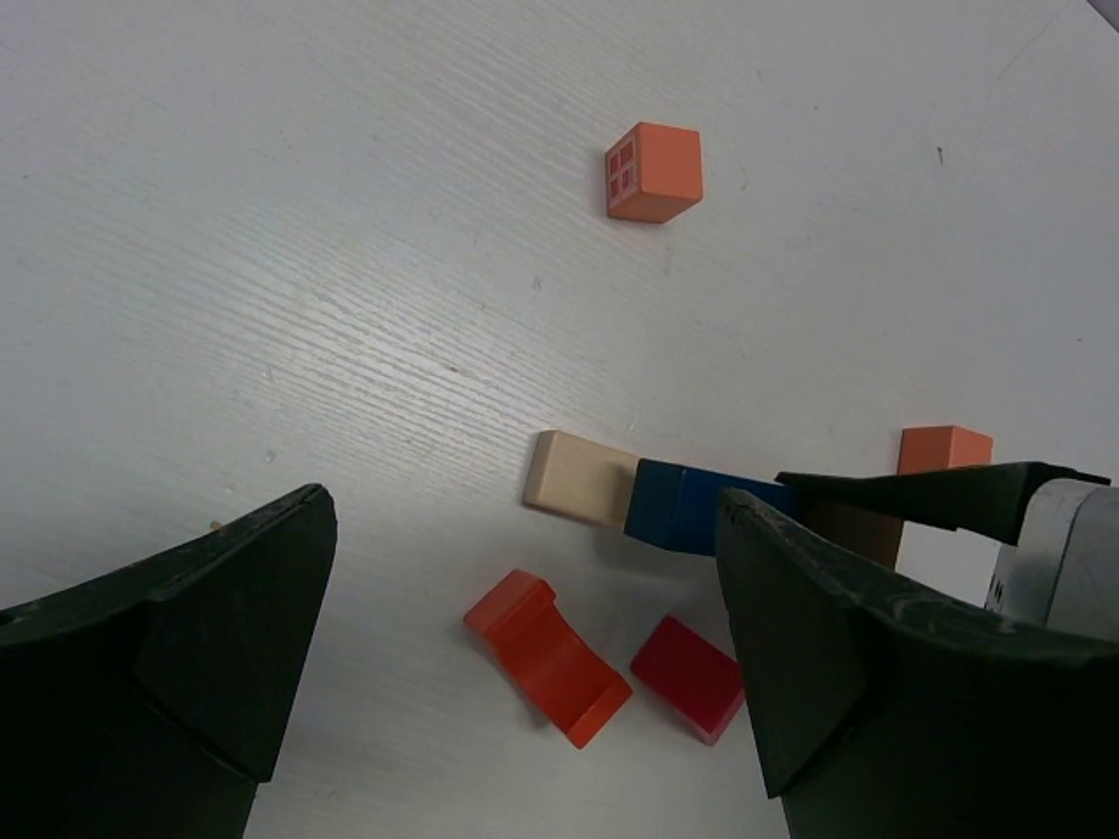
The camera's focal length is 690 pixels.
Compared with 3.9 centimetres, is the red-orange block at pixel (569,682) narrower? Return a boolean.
true
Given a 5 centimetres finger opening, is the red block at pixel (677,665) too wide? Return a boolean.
false
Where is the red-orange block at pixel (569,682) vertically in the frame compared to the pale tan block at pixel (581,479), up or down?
down
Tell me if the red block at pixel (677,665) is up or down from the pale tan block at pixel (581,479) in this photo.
down
